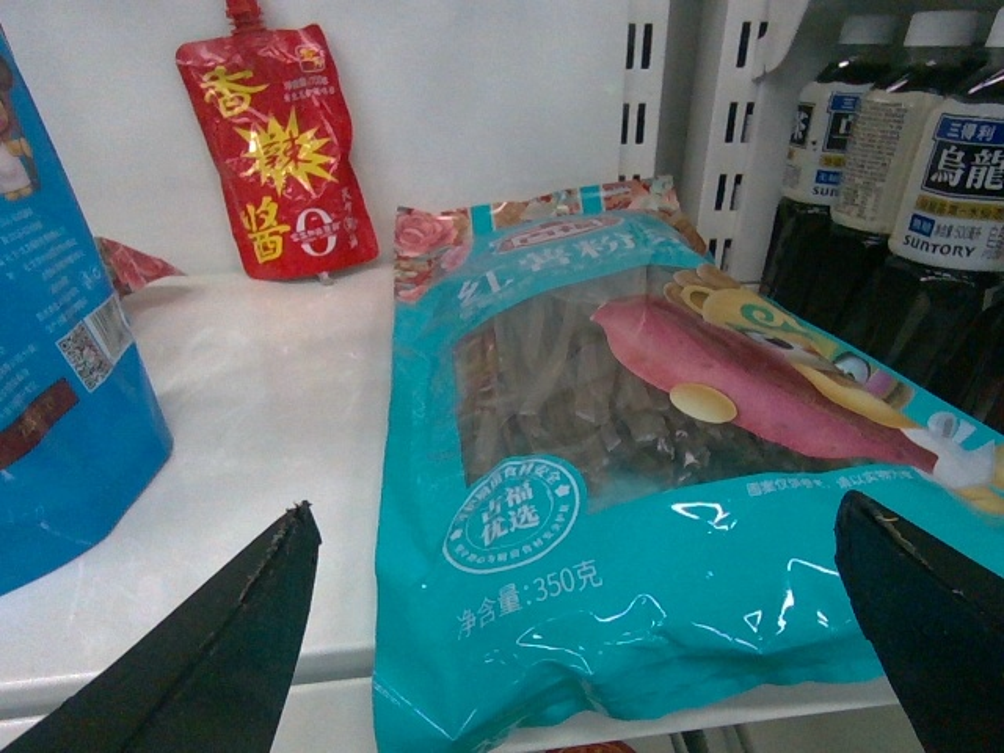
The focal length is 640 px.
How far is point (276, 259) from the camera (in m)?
0.420
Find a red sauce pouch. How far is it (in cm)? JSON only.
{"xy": [275, 148], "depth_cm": 40.1}
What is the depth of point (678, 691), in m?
0.151
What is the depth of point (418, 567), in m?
0.179
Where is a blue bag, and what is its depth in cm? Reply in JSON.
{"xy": [63, 330], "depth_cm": 21.3}
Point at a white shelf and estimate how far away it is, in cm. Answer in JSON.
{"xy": [269, 407], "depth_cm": 29.5}
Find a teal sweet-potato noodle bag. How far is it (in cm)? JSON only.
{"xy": [658, 471], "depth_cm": 17.9}
